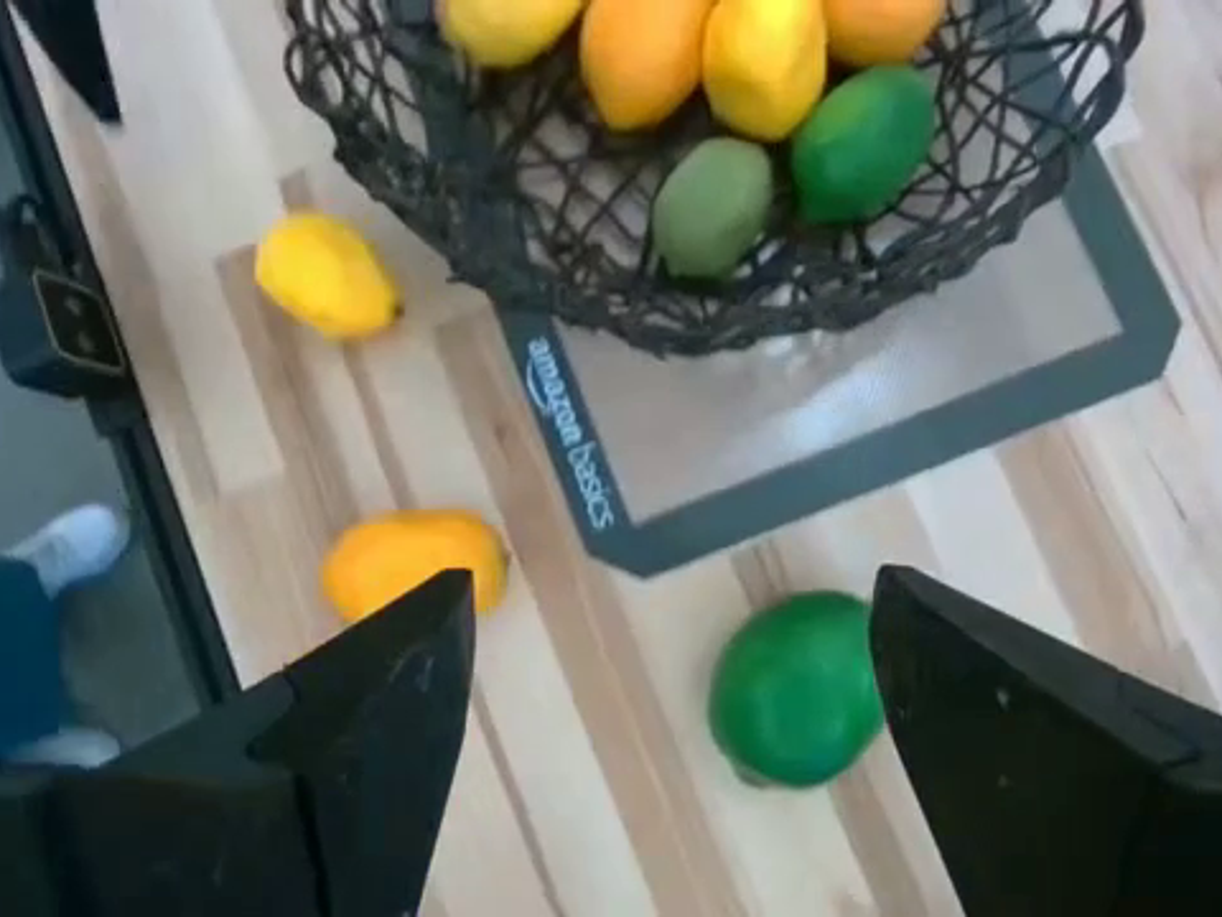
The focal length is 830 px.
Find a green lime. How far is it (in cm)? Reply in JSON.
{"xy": [709, 212], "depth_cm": 35.3}
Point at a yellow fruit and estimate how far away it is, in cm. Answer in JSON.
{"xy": [403, 546], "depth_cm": 34.2}
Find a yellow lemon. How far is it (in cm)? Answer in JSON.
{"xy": [777, 90], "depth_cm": 34.3}
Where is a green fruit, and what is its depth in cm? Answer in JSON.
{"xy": [795, 709], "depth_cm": 31.9}
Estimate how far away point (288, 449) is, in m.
0.393
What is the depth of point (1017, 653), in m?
0.079
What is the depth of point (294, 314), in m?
0.399
